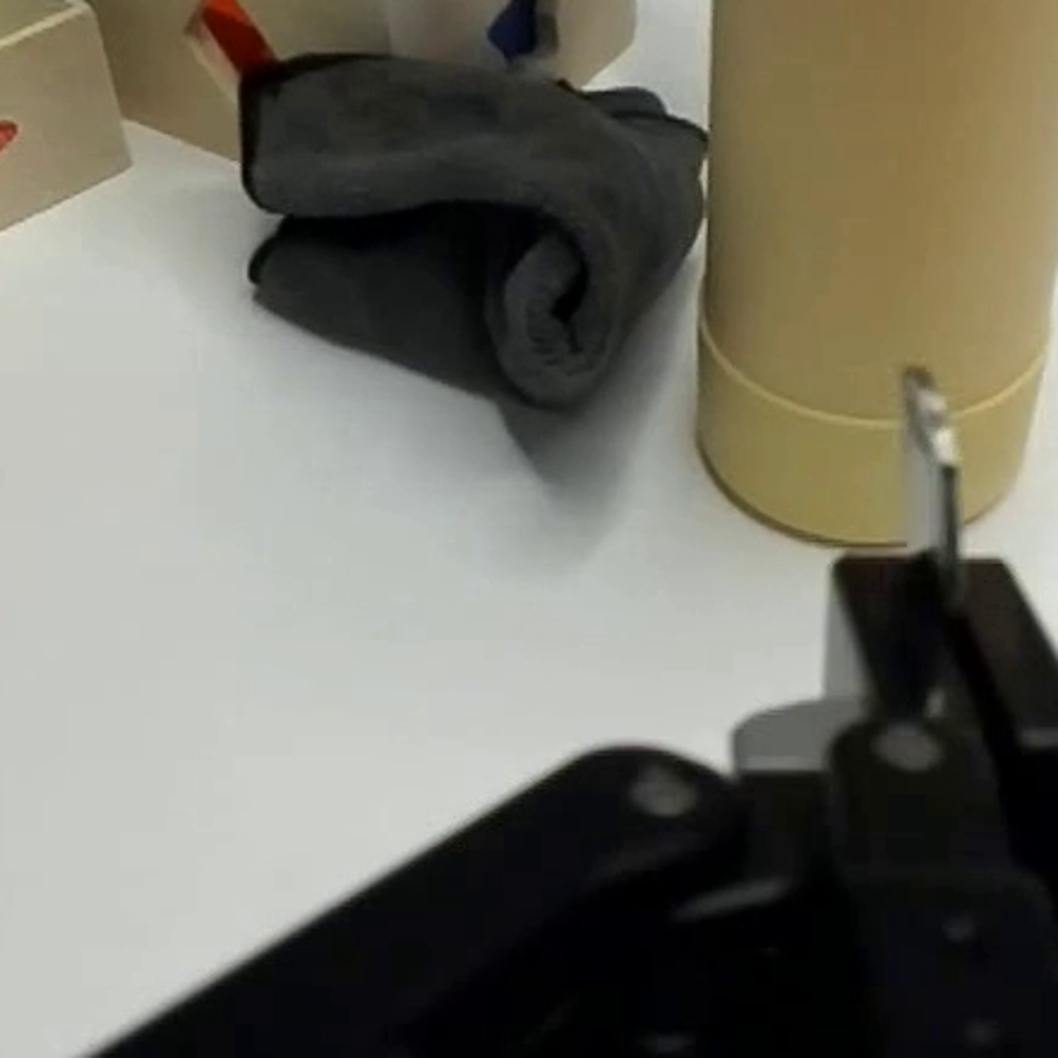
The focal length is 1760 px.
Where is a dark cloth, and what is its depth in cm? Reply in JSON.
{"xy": [490, 207], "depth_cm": 49.5}
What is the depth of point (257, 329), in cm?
54.9
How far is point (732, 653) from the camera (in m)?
0.453
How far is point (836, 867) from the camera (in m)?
0.113
